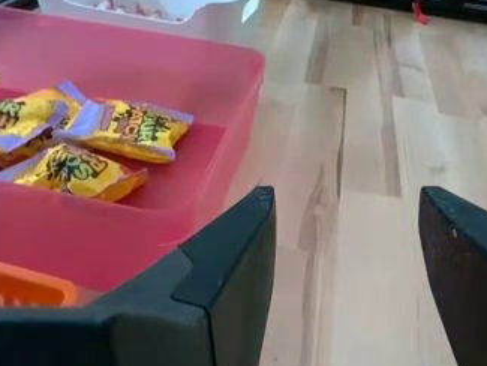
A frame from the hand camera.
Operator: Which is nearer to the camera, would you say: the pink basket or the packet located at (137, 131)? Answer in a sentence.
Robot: In the depth comparison of the pink basket and the packet located at (137, 131), the closer one is the pink basket.
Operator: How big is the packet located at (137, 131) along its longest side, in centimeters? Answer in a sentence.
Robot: The object referred to as the packet located at (137, 131) is roughly 7.1 centimetres long.
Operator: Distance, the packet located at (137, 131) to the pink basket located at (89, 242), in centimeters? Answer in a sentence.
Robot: As the crow flies, the packet located at (137, 131) to the pink basket located at (89, 242) is 12.5 centimetres.
